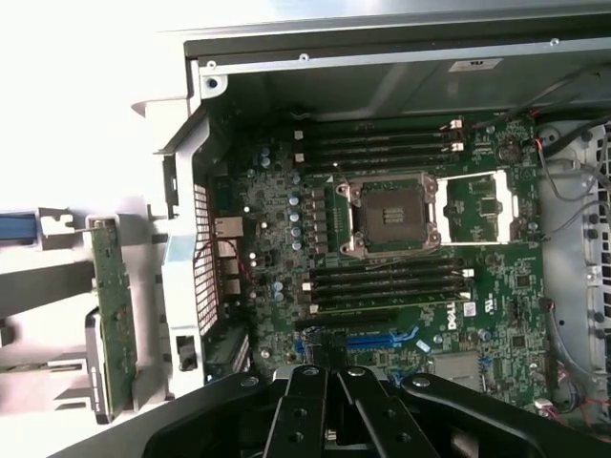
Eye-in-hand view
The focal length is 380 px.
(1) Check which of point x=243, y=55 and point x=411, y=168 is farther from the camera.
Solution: Point x=411, y=168
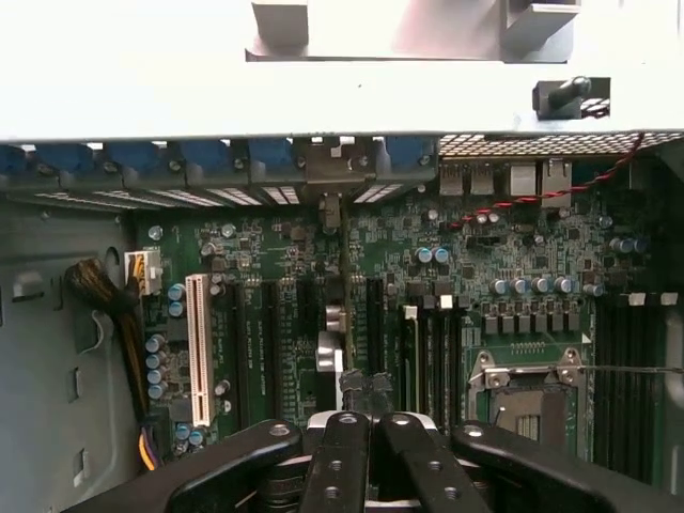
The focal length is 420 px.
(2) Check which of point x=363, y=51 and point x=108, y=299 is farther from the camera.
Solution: Point x=363, y=51
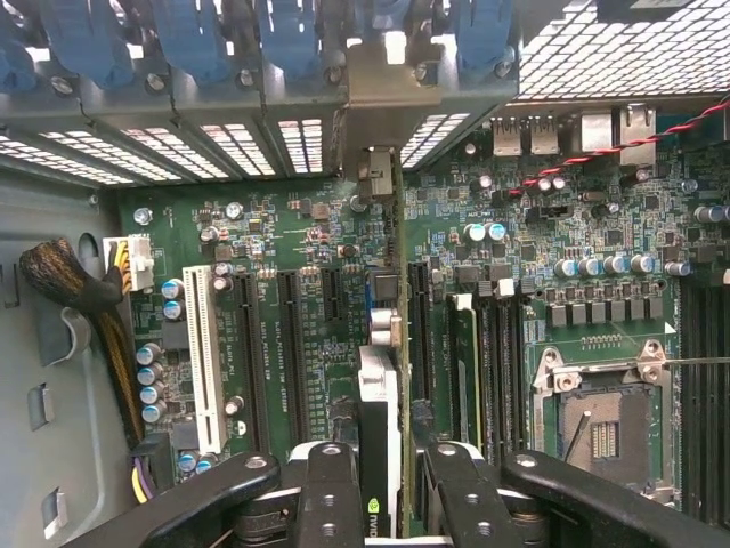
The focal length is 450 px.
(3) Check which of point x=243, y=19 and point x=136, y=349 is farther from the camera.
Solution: Point x=136, y=349
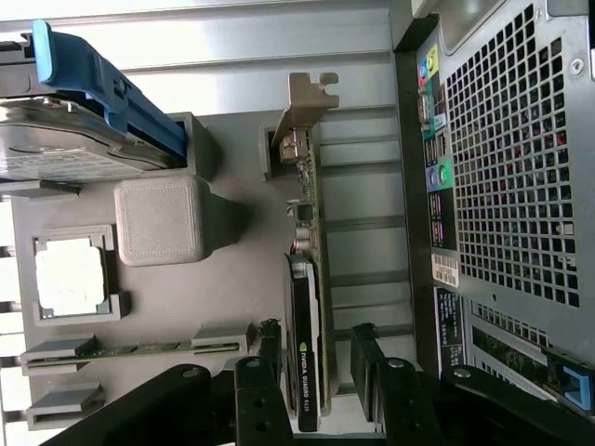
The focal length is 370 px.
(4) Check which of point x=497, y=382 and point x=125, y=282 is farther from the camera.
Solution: Point x=125, y=282
